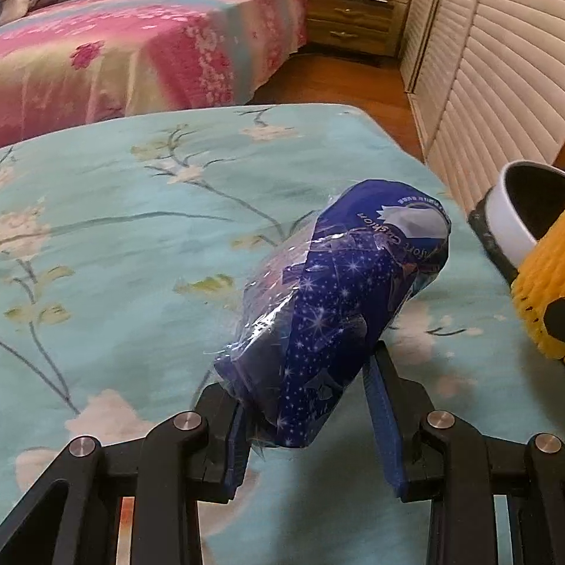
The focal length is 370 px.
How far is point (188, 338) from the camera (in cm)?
18.4
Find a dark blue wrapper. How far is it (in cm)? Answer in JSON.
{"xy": [323, 299], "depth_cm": 9.3}
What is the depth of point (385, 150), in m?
0.321
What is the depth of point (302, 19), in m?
1.470
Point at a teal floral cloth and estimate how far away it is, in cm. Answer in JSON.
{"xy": [51, 288], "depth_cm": 19.0}
